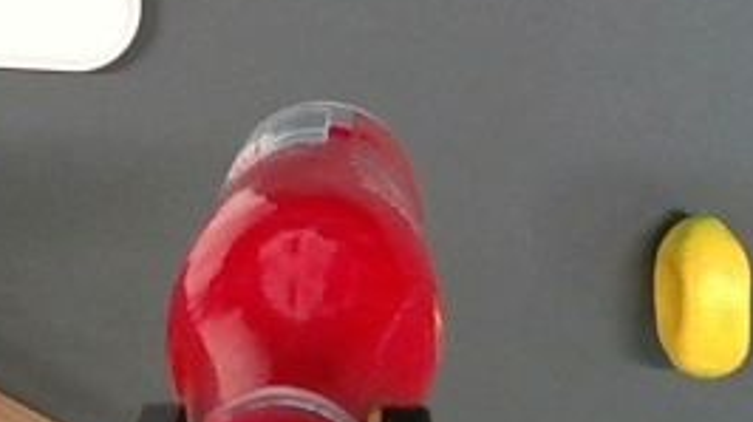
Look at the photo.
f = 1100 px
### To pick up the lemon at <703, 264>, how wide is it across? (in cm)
The lemon at <703, 264>: about 4.7 cm.

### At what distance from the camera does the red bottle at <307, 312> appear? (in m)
Approximately 0.174 m.

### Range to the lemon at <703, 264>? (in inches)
I'd estimate 21.9 in.

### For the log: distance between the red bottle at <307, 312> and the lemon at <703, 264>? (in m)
About 0.432 m.

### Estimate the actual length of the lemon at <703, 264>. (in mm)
close to 86 mm

